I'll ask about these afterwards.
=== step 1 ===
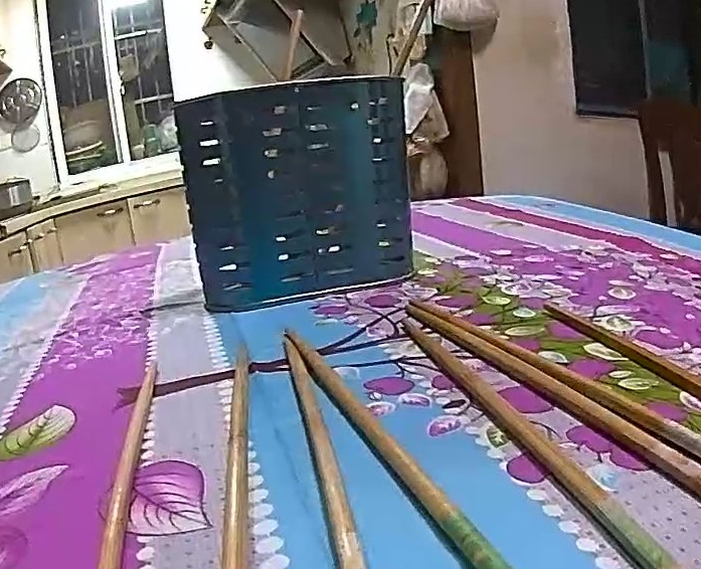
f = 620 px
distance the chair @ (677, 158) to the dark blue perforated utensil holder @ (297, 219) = 191.9 centimetres
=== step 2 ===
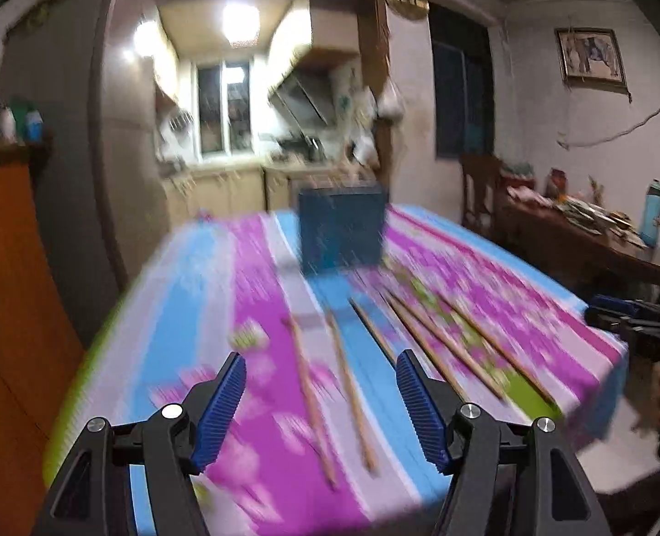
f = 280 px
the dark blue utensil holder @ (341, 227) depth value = 42.4 centimetres
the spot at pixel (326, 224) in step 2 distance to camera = 41.7 centimetres
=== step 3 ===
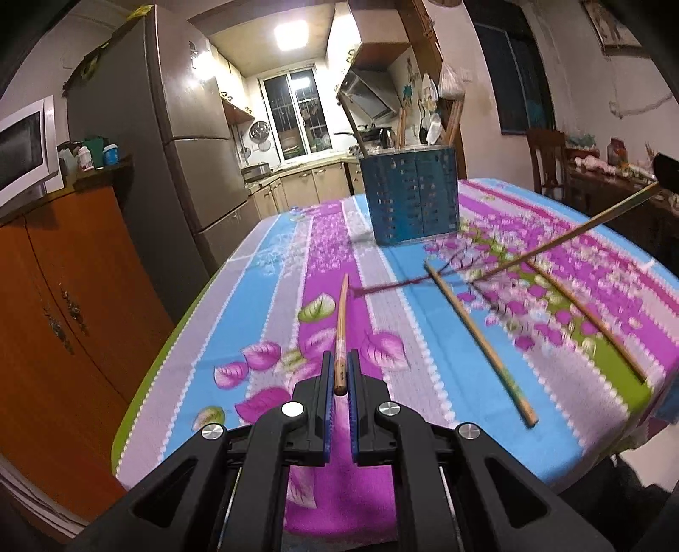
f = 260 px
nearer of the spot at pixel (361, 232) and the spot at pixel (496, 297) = the spot at pixel (496, 297)
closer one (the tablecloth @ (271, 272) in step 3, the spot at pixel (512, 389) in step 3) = the spot at pixel (512, 389) in step 3
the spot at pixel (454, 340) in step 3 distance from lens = 20.4 centimetres
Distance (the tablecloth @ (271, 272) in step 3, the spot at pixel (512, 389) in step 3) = 36.1 centimetres
